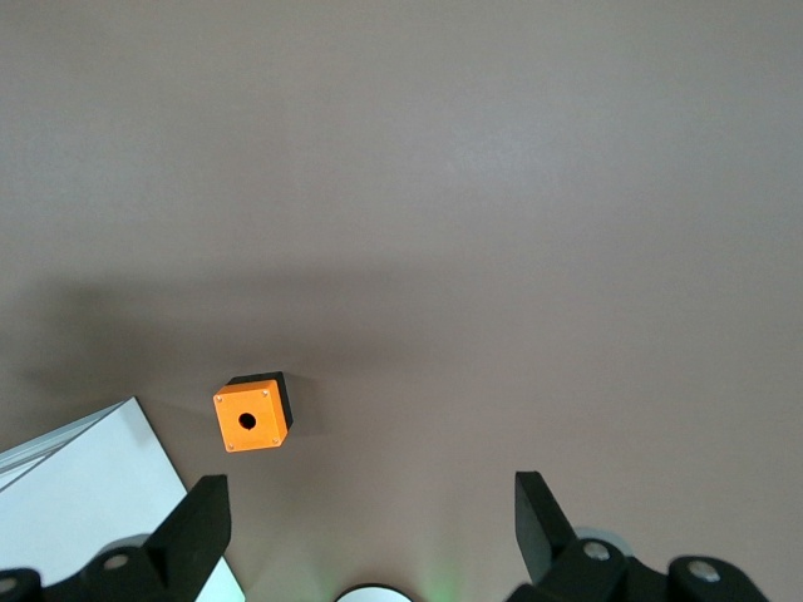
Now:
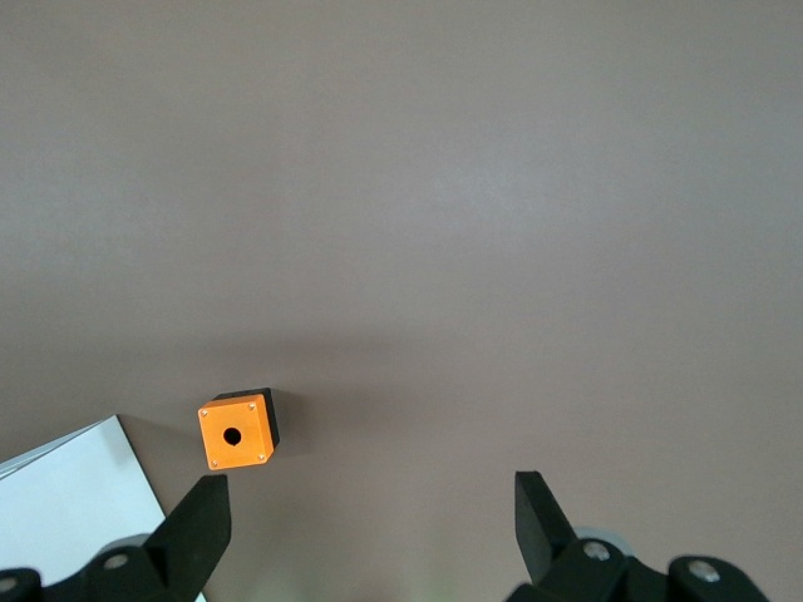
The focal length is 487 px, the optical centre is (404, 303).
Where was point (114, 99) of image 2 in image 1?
[113, 79]
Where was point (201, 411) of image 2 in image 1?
[216, 397]
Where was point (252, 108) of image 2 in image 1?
[256, 87]
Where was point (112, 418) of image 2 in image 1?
[131, 400]
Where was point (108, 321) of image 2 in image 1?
[121, 306]
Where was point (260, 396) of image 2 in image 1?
[273, 382]
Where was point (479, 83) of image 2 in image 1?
[494, 58]
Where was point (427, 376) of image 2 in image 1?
[437, 360]
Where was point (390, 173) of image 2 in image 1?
[400, 156]
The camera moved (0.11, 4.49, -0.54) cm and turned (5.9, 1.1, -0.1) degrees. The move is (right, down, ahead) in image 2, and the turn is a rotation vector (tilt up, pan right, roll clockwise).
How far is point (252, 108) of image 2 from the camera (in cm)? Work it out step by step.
Same point in image 1: (256, 87)
Lens distortion: small
With the camera's turn undone = (256, 87) rotated by (-5.9, -1.1, 0.1) degrees = (252, 143)
Shift in y = 143 - 108 = 35 px
Pixels from centre = 143 - 303 = -160 px
Depth = (focal length * move down - pixels from centre * move ahead) / shift = (487 * 4.49 - (-160) * (-0.54)) / 35 = (2186.63 - 86.4) / 35 = 2100.23 / 35 = 60.0 cm
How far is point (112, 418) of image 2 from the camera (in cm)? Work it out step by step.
Same point in image 1: (131, 400)
Lens distortion: small
With the camera's turn undone = (131, 400) rotated by (-5.9, -1.1, 0.1) degrees = (111, 454)
Shift in y = 454 - 418 = 36 px
Pixels from centre = 454 - 303 = 151 px
Depth = (focal length * move down - pixels from centre * move ahead) / shift = (487 * 4.49 - 151 * (-0.54)) / 36 = (2186.63 - (-81.54)) / 36 = 2268.17 / 36 = 63.0 cm
